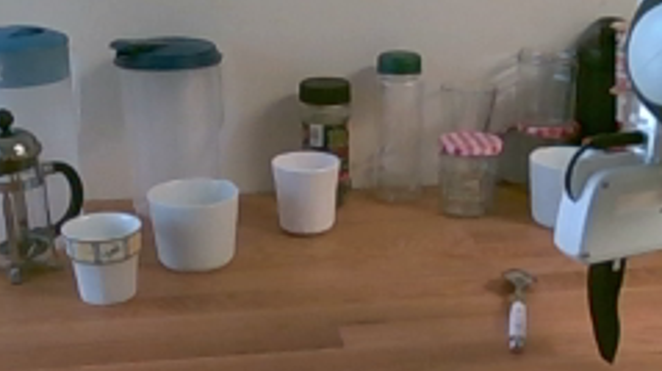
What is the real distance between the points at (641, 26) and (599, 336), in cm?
29.0
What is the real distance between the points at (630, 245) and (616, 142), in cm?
8.2
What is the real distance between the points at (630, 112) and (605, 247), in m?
0.10
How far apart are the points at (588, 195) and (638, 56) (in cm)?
14.0
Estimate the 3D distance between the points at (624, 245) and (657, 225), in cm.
3.3
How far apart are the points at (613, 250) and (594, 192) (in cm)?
5.5
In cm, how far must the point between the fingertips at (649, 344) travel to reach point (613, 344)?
5.1
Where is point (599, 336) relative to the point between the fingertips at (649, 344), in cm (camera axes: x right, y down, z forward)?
-4.8, -0.7, -2.4
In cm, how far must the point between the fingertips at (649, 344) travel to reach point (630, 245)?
11.7
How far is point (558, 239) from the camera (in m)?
0.86
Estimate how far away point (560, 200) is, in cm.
85.2
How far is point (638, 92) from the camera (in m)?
0.72
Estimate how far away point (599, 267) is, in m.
0.87
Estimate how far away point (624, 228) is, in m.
0.85
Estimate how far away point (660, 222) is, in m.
0.87
